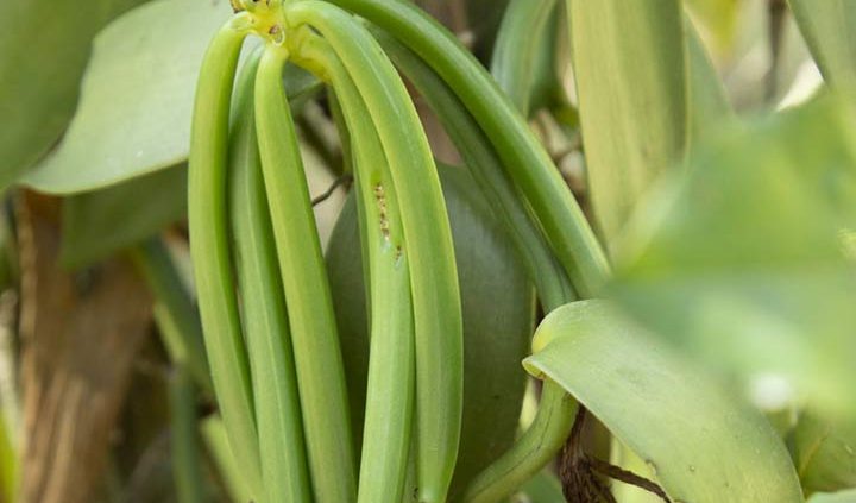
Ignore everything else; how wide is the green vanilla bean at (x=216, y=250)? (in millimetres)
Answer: 10mm
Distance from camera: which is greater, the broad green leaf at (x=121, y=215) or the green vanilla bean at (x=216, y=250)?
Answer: the broad green leaf
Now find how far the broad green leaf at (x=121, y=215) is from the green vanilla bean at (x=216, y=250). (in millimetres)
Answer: 232mm
